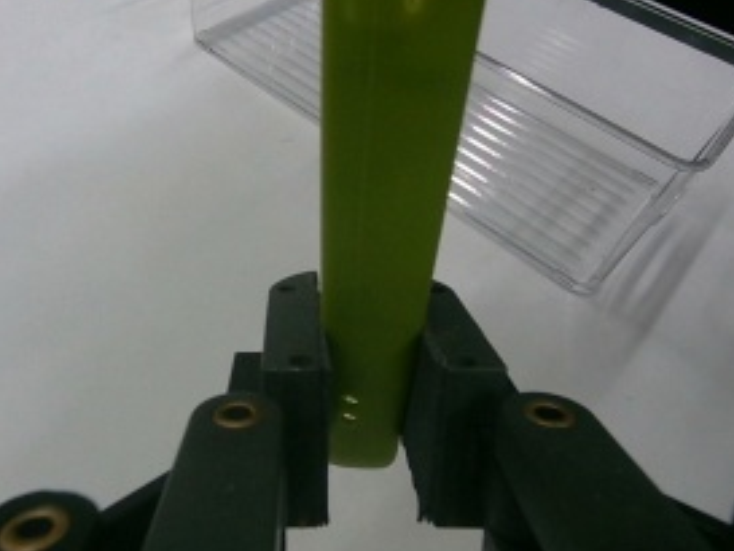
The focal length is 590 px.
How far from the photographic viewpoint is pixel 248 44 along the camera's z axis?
0.329 metres

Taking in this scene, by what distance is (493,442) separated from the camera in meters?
0.074

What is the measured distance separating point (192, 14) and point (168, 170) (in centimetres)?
11.1

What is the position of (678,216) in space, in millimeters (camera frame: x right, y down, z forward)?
(155, -30, 309)

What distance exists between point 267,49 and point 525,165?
0.157m

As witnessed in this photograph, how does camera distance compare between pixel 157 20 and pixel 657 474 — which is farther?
pixel 157 20

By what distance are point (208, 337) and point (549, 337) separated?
13.9 centimetres

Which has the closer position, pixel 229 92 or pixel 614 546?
pixel 614 546

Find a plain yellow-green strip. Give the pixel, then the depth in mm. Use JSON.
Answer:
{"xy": [391, 189], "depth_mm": 73}

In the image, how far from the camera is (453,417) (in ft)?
0.260

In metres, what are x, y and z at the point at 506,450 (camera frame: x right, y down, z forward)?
(0.016, 0.021, 0.070)

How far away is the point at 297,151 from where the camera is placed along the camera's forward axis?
0.942 ft

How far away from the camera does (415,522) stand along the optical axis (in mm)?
193

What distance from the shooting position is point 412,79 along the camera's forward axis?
0.211 feet

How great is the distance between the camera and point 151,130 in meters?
0.278

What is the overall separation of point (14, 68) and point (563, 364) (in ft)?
0.992

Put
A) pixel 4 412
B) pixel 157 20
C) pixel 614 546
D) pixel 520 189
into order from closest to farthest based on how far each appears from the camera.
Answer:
pixel 614 546 → pixel 4 412 → pixel 520 189 → pixel 157 20

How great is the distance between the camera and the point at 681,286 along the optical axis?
280 mm

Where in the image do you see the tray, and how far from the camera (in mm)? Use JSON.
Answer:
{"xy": [571, 133], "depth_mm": 333}
